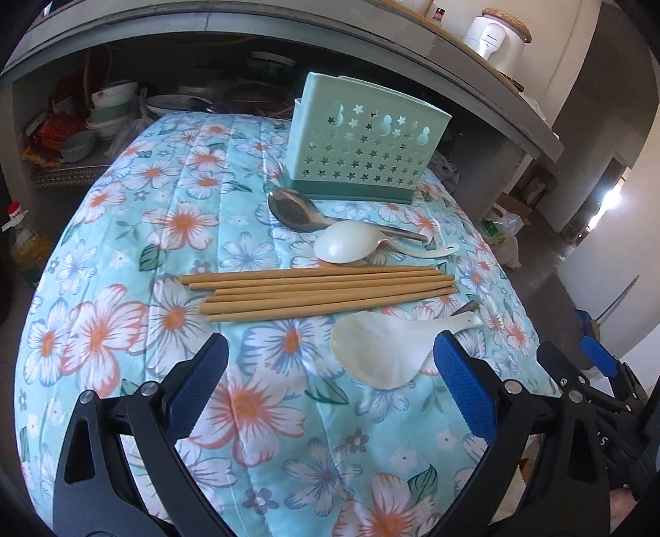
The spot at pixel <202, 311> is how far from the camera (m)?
Approximately 0.153 meters.
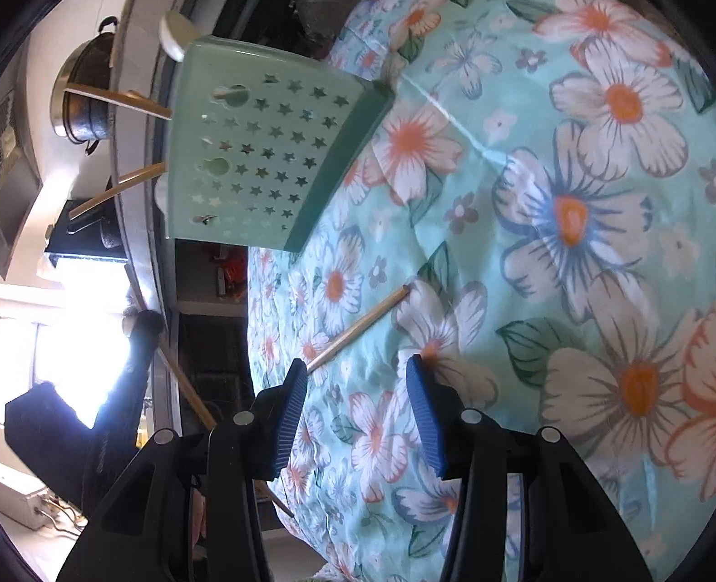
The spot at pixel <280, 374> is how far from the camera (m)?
Approximately 0.303 meters.
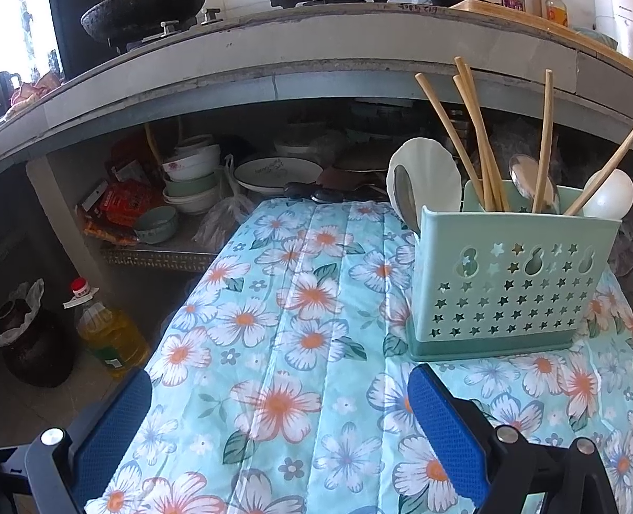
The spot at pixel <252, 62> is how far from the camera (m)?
Approximately 0.318 meters.
